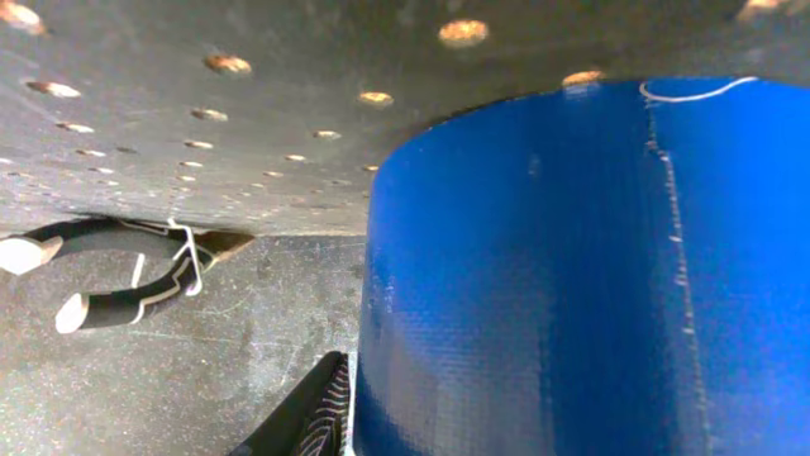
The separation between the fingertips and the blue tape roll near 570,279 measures 2.3 in.
